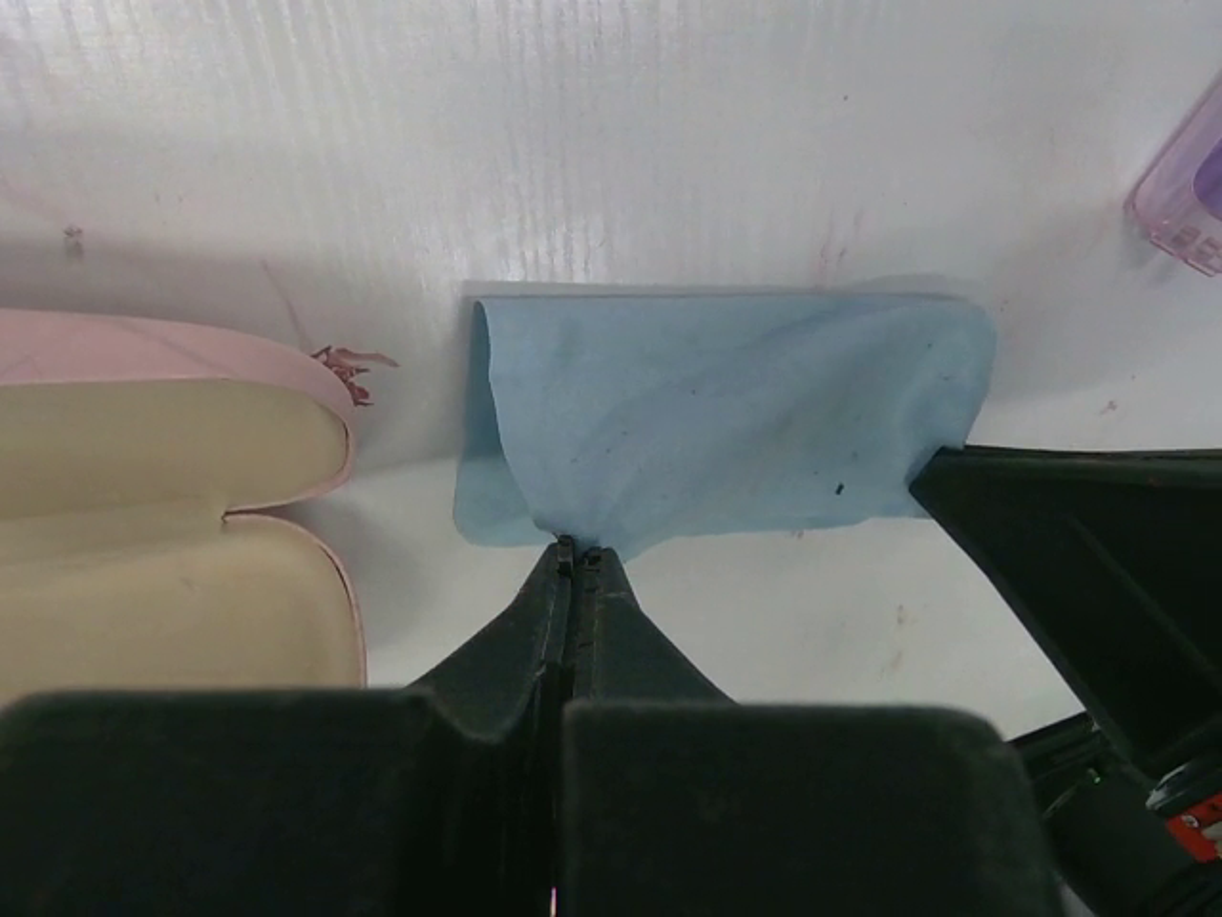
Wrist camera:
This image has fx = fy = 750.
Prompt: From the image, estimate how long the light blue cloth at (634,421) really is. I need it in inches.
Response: 5.1 inches

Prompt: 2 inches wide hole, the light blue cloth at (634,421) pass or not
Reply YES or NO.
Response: NO

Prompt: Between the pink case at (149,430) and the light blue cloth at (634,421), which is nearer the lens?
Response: The pink case

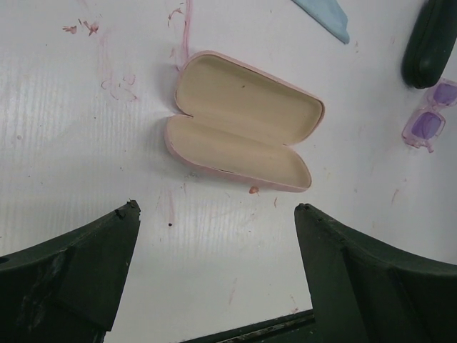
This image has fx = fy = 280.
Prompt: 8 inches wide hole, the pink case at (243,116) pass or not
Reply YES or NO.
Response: YES

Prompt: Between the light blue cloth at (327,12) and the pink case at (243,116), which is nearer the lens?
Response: The pink case

